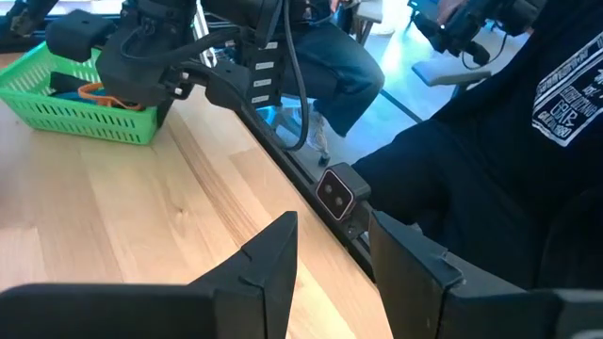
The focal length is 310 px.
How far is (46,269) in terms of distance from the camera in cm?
24.1

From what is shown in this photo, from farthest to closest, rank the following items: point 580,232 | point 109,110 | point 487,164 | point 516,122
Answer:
point 487,164
point 516,122
point 580,232
point 109,110

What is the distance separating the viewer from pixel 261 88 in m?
0.702

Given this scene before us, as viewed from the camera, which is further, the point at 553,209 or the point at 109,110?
the point at 553,209

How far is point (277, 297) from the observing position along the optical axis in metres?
0.069

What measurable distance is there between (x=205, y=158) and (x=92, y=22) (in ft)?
0.569

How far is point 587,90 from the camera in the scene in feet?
1.894

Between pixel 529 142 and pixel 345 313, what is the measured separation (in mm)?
642

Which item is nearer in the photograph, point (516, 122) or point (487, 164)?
point (516, 122)

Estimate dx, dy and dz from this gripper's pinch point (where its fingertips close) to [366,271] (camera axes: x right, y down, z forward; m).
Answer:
(0.052, 0.081, 0.198)

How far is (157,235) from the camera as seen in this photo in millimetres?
280

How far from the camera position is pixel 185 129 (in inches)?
15.21

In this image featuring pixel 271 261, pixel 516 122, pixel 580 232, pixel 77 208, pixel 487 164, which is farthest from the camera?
pixel 487 164

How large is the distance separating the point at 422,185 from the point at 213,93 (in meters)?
0.642

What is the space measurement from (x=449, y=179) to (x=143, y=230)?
0.719 meters

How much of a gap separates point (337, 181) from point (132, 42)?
22.1cm

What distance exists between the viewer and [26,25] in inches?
16.18

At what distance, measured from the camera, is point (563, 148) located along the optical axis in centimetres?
61.2

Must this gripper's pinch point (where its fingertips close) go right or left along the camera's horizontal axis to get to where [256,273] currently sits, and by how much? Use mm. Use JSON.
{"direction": "left", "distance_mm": 20}

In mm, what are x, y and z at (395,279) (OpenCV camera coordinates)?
(24, 29, 81)

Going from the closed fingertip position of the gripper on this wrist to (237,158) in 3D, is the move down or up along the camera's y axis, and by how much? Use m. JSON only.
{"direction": "up", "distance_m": 0.036}

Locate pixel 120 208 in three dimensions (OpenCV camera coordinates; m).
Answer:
(-0.177, 0.035, 0.291)

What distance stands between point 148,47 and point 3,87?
0.167 metres

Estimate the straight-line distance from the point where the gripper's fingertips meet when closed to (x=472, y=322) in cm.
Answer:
6.2

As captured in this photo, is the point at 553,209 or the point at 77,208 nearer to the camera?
the point at 77,208

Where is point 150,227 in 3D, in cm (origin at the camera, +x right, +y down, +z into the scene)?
(-14.5, 5.1, 28.4)

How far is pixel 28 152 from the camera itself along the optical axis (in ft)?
1.026
